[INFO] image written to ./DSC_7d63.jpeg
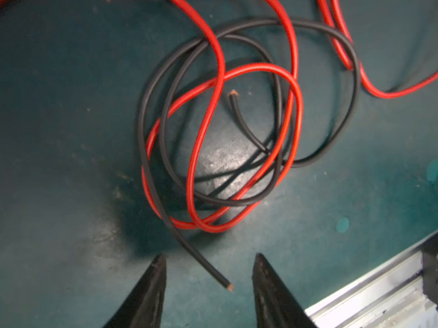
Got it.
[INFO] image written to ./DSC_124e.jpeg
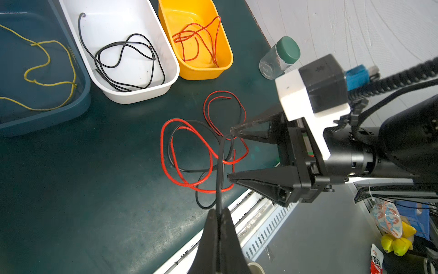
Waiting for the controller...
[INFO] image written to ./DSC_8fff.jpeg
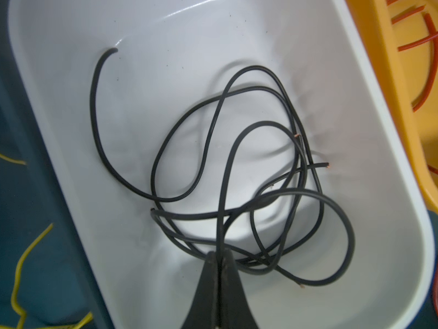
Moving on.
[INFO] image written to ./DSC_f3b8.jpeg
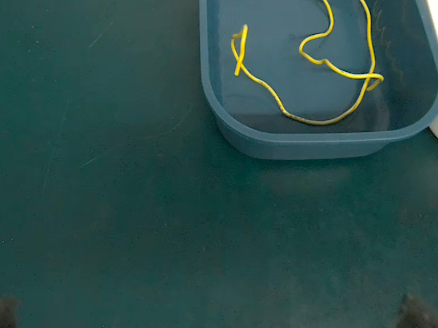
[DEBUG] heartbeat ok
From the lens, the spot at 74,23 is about 350 millimeters away.
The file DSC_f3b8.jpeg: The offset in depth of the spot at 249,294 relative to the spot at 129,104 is -44 millimeters.
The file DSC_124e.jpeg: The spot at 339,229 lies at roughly 500 millimeters from the camera.
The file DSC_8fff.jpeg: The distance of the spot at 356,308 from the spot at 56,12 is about 232 millimeters.
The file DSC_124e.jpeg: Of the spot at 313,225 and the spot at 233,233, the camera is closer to the spot at 233,233.
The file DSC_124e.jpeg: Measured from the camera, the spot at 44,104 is 272 millimeters away.
